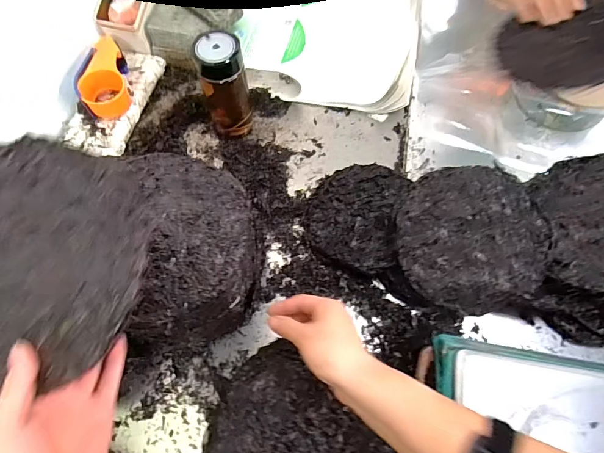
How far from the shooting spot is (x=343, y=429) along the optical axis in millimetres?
387

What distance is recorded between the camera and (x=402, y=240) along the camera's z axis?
553 mm

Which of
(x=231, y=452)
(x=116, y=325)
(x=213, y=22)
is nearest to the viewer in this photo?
(x=116, y=325)

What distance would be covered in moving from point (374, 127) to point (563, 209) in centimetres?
34.9

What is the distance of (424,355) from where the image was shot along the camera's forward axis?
0.51m

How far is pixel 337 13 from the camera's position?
0.77 metres

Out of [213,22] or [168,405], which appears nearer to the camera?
[168,405]

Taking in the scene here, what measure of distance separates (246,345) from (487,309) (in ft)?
1.14

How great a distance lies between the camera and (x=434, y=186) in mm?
545

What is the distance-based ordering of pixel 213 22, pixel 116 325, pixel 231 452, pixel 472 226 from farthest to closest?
pixel 213 22, pixel 472 226, pixel 231 452, pixel 116 325

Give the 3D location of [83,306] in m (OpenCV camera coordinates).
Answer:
(-0.158, 0.058, 0.270)

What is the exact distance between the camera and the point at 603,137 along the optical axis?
3.271 feet

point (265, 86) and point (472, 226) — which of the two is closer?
point (472, 226)

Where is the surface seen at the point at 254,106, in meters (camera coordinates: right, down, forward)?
(-0.094, -0.239, 0.742)

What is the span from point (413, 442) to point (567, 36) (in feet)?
2.04

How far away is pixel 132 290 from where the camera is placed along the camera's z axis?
0.27 metres

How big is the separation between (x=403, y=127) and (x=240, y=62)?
1.079ft

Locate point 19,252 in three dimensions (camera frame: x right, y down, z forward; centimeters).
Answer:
(-21.6, 2.0, 28.5)

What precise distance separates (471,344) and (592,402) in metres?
0.12

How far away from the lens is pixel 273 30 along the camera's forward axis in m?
0.74

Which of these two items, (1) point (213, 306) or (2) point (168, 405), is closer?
(1) point (213, 306)

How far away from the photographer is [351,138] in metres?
0.71

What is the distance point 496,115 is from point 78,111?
2.610 feet
